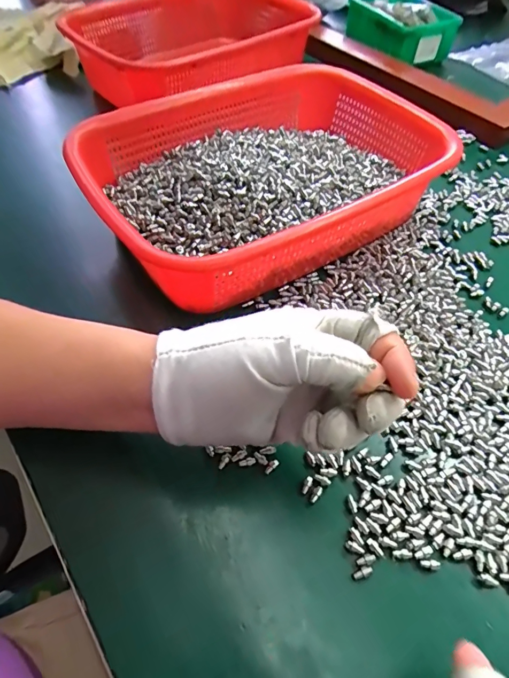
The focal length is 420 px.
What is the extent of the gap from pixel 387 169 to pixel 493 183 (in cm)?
11.9

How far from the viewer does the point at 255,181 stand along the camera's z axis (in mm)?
336

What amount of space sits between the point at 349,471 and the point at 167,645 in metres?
0.126

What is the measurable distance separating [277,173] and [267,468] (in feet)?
0.795

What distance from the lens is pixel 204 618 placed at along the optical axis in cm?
20.3

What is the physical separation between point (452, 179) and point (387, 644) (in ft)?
1.343

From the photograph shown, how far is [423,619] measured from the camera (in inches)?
8.04

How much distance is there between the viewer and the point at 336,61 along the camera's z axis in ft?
2.170

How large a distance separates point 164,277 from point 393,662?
9.09 inches

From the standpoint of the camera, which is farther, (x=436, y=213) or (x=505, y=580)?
(x=436, y=213)

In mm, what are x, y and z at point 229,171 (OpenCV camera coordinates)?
(-20, -133, 331)

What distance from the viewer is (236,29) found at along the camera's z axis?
2.311 feet

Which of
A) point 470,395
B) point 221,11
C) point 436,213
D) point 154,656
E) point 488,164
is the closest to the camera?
point 154,656

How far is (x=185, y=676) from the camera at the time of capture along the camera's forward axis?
0.188 metres

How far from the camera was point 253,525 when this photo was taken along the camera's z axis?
22.8 cm

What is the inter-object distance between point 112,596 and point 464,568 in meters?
0.182

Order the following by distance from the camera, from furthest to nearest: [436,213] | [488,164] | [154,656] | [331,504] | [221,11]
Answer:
1. [221,11]
2. [488,164]
3. [436,213]
4. [331,504]
5. [154,656]

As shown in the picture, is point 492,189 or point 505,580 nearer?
point 505,580

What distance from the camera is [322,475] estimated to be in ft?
0.792

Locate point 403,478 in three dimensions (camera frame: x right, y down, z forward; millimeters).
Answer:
(87, 81, 242)

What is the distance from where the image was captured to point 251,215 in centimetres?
32.2

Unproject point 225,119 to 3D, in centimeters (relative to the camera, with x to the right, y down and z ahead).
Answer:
(-2.8, -21.5, 40.8)

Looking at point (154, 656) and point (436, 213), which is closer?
point (154, 656)
